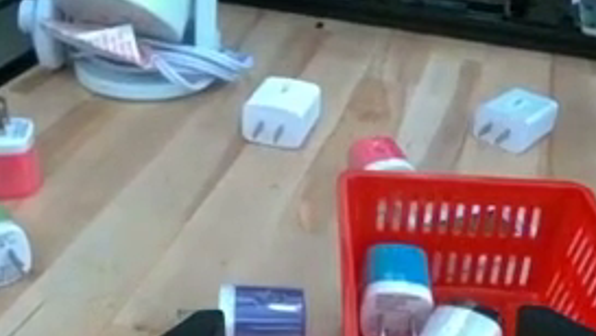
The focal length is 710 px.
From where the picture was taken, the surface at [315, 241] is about 367 mm away.
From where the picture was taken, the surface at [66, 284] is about 329 mm away.
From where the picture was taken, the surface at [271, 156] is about 443 mm away.
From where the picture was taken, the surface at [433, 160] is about 447 mm away.
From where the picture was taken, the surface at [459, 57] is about 597 mm away.
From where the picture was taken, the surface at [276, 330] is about 273 mm away.
